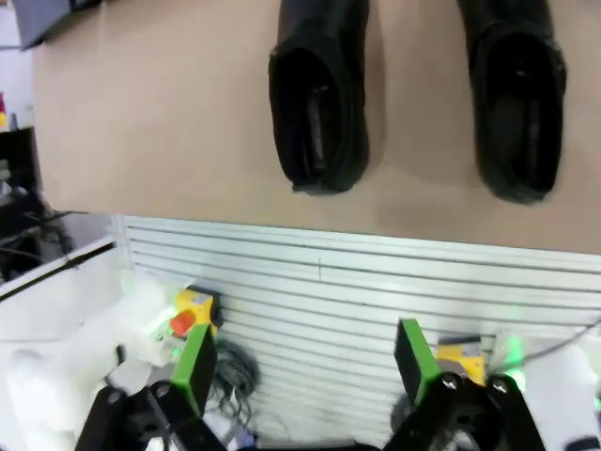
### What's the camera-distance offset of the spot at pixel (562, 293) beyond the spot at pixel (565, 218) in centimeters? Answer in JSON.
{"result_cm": 13.4}

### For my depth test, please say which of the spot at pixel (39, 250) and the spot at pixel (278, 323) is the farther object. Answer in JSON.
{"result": "spot at pixel (39, 250)"}

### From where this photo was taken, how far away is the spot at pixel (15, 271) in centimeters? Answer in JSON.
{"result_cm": 216.3}

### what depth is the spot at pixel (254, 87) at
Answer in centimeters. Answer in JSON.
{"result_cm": 34.8}

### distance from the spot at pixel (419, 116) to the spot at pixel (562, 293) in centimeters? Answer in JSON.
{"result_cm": 35.4}

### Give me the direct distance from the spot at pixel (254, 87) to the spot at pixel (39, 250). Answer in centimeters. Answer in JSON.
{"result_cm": 313.4}

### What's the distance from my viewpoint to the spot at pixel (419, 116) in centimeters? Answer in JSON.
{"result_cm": 29.2}

